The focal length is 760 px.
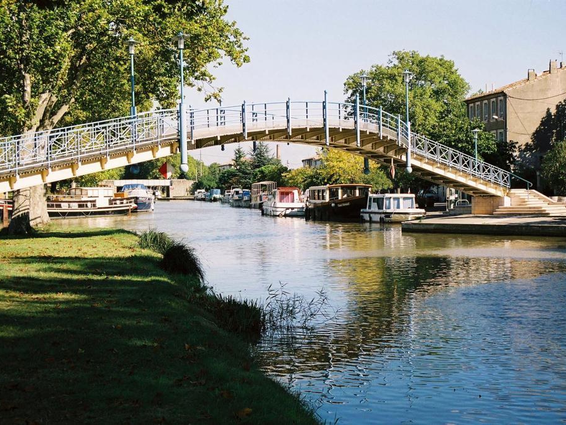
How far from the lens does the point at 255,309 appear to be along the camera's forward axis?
46.9 feet

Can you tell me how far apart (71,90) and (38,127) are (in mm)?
2442

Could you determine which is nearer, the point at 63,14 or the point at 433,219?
the point at 63,14

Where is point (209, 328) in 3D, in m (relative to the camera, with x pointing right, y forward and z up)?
(-1.11, 11.44, -1.73)

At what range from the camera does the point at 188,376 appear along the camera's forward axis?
8256mm

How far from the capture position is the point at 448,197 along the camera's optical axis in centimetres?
7243

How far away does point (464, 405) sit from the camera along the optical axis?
9.62 meters

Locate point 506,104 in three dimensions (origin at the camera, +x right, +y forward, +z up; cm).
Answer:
(2001, 6788, 962)

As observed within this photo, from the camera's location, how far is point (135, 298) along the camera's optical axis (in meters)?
13.4

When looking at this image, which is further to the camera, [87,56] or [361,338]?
[87,56]

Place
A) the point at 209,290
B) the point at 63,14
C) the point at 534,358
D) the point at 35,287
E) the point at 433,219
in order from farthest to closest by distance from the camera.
the point at 433,219, the point at 63,14, the point at 209,290, the point at 35,287, the point at 534,358

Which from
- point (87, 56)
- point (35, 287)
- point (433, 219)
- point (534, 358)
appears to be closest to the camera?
point (534, 358)

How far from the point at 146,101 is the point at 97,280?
3092 cm

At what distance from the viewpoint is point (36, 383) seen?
302 inches

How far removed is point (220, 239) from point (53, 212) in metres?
29.7

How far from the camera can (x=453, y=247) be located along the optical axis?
33376 mm

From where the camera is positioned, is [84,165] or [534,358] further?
[84,165]

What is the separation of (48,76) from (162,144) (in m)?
5.38

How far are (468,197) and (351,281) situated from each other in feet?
166

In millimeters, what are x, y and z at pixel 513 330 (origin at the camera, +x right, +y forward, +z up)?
(4382, 14422, -2232)

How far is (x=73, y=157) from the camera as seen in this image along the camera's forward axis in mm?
29605

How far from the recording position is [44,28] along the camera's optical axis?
28.6 meters

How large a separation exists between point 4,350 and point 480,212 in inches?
1710
